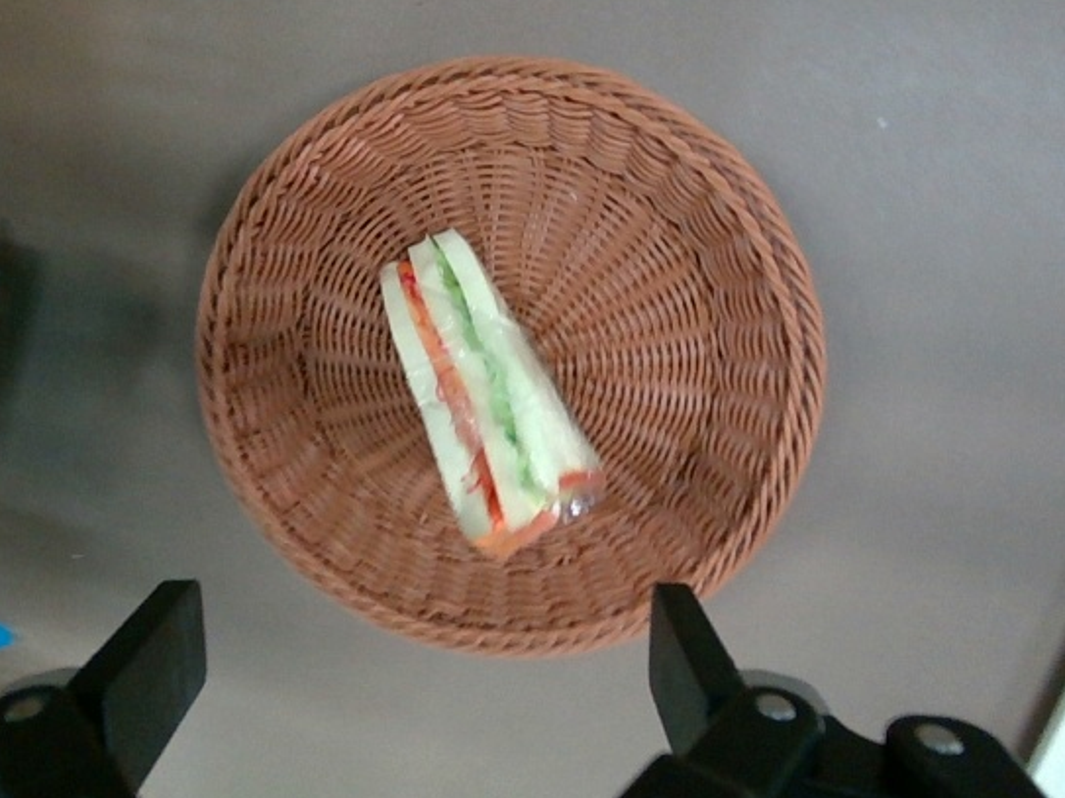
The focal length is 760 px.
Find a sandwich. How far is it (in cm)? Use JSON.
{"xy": [520, 471], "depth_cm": 29.6}
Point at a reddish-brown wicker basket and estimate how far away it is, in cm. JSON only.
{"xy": [630, 236], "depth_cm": 36.9}
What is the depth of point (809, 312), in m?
0.327
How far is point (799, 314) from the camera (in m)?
0.329
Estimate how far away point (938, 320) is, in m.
0.379
